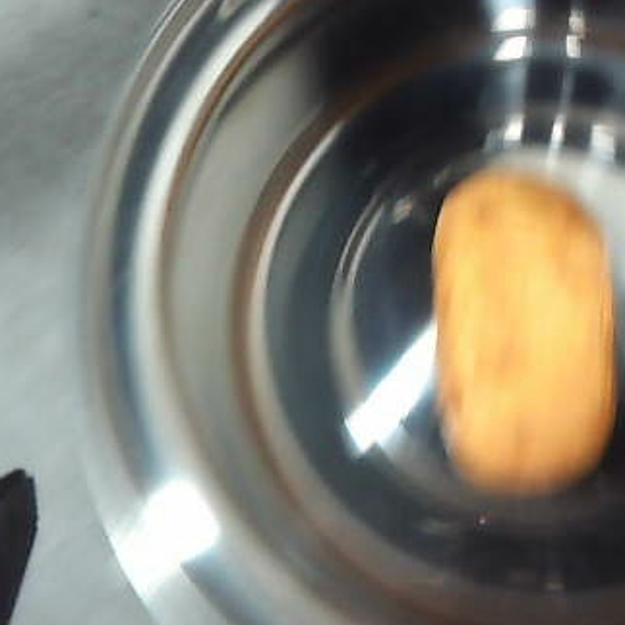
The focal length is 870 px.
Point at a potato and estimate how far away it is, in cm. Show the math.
Pixel: (527, 327)
Endpoints: (521, 172), (528, 493)
Apparent size = √((528 - 521)² + (493 - 172)²) = 321 px
Physical size ≈ 9.4 cm
Distance = focal length · physical size / apparent size = 870 · 9.4 / 321 = 25.5 cm
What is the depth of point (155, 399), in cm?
23.2
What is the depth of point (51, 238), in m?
0.384
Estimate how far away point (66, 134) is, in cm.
39.4
